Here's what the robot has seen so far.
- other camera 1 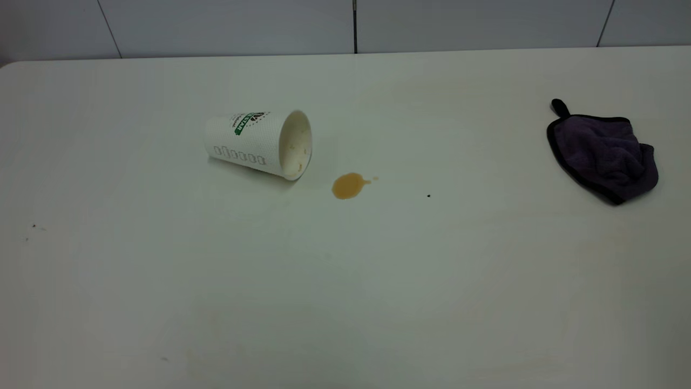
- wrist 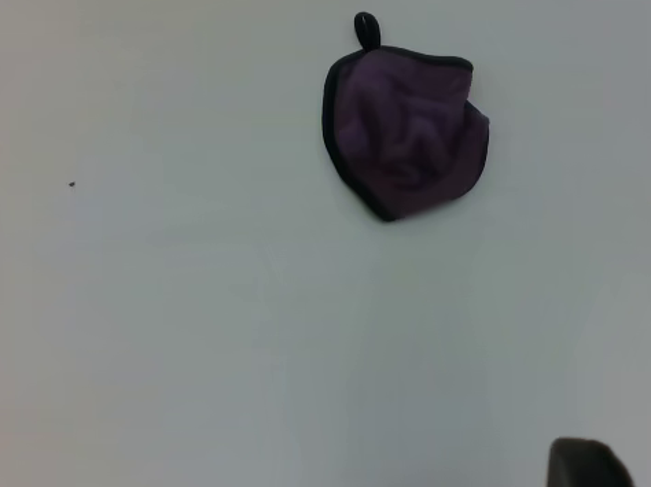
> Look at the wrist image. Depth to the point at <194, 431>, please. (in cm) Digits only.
49.2
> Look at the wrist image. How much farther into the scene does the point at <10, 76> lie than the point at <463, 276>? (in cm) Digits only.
8.4
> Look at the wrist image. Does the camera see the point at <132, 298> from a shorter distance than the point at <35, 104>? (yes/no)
yes
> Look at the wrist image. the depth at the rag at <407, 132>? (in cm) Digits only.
59.9
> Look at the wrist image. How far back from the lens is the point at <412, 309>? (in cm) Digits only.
54.1
